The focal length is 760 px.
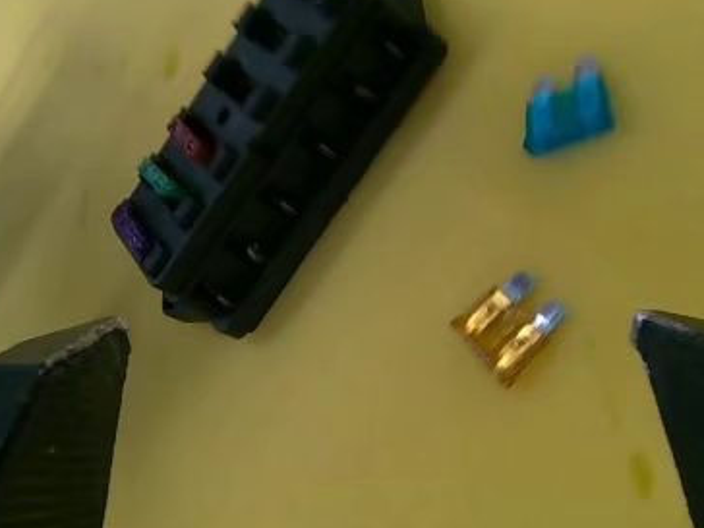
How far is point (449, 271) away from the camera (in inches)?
6.77

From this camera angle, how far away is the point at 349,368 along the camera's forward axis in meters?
0.182

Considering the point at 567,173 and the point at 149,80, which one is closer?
the point at 567,173

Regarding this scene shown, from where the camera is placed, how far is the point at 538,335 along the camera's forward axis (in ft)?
0.494

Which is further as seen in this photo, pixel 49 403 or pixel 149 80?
pixel 149 80

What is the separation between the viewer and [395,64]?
0.631 ft

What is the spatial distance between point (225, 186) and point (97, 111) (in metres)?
0.153

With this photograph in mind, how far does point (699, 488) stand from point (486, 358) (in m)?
0.069

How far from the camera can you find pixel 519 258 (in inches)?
6.32

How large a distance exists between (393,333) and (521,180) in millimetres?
45

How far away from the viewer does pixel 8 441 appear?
0.063 metres

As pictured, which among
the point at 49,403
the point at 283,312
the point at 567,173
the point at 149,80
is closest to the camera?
the point at 49,403

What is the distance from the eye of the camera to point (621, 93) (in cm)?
15.8

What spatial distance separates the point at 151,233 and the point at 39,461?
0.135 meters

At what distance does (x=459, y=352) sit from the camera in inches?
6.40

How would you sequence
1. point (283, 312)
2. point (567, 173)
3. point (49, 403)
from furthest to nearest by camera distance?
point (283, 312)
point (567, 173)
point (49, 403)

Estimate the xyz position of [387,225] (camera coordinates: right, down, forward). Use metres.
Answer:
(0.009, -0.010, 0.189)

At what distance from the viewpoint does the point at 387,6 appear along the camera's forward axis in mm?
189

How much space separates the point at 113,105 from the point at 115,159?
30 millimetres

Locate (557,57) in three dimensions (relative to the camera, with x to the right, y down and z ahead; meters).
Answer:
(0.046, -0.046, 0.172)

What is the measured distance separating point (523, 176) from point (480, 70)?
0.114 ft

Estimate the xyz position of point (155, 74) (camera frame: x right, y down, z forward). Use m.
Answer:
(-0.075, -0.072, 0.286)

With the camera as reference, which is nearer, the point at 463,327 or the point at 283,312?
the point at 463,327
